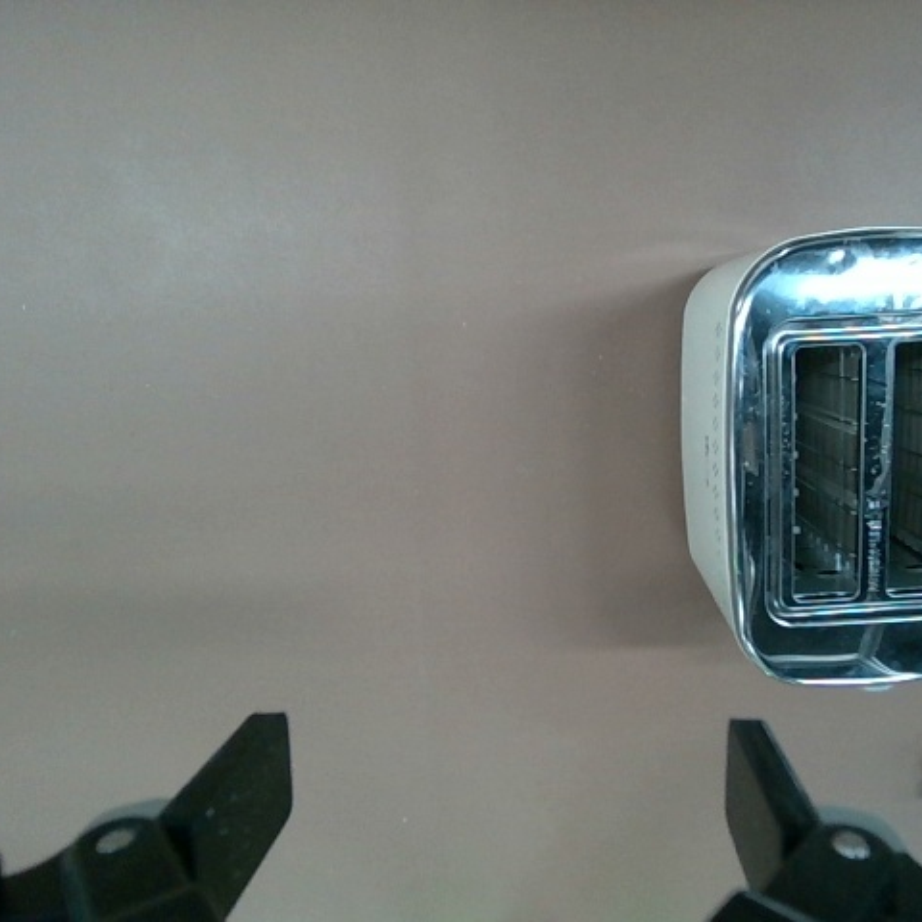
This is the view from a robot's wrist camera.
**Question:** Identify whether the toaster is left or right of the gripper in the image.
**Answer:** To reach the toaster, the hand has to go right.

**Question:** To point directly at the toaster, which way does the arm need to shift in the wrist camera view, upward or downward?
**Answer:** In the gripper's camera frame, the direction toward the toaster is up.

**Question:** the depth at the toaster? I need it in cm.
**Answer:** The estimated depth of the toaster from the camera is 40.3 centimeters.

